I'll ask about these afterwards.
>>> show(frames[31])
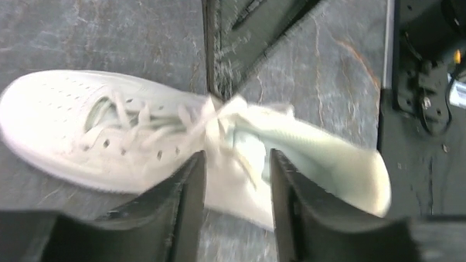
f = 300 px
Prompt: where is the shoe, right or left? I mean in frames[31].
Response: left

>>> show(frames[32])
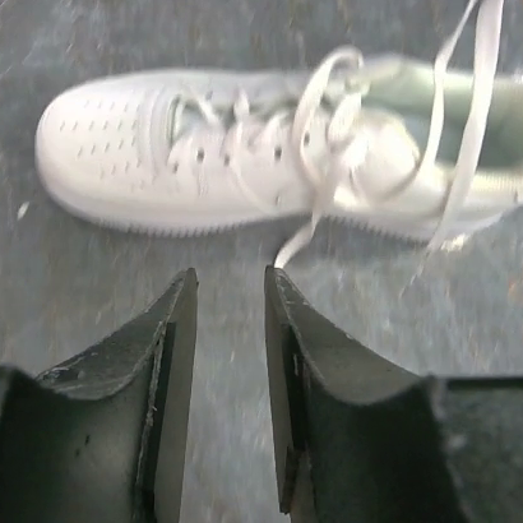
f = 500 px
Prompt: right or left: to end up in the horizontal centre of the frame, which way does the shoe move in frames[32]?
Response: right

